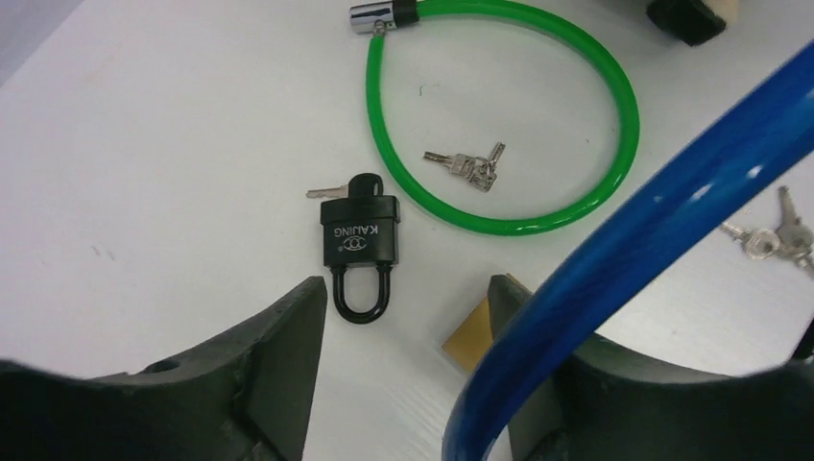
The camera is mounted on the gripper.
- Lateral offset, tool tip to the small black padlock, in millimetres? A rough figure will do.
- Left 34 mm
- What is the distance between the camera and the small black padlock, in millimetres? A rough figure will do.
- 291 mm
